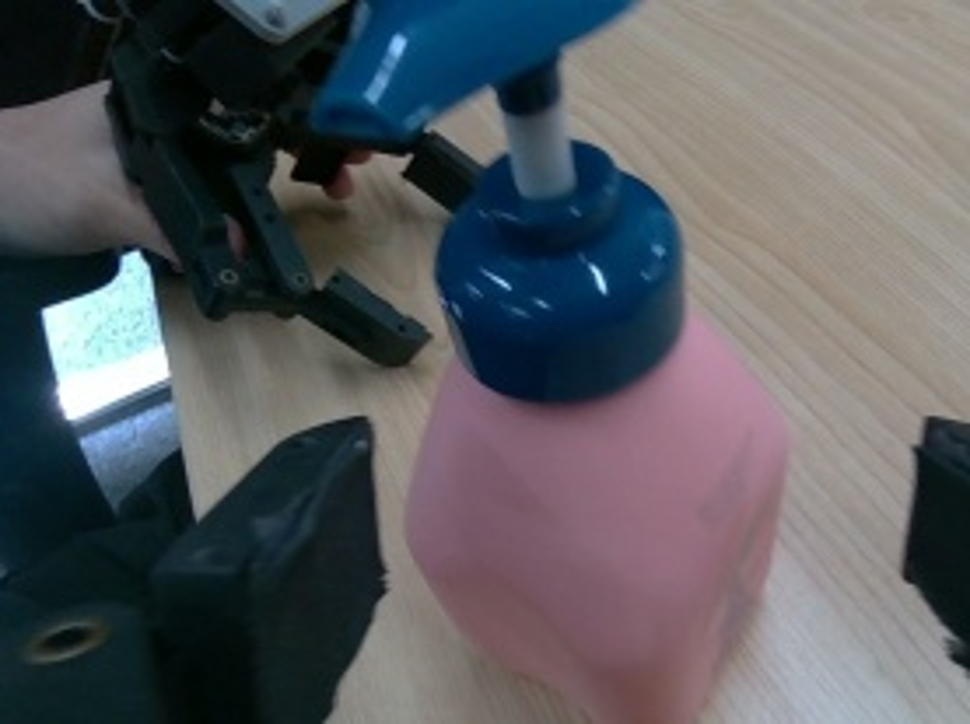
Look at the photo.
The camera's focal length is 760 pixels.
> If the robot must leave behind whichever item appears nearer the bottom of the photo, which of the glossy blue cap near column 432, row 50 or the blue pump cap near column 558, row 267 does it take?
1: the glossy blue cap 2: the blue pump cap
1
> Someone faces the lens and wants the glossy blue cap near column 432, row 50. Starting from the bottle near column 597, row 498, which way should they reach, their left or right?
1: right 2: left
1
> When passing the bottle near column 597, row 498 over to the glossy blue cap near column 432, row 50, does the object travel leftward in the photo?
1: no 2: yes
2
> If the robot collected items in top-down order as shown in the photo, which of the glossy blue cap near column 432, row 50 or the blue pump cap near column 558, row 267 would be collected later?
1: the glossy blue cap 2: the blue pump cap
2
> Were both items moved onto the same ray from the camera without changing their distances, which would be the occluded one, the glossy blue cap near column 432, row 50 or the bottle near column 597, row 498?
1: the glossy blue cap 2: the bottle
2
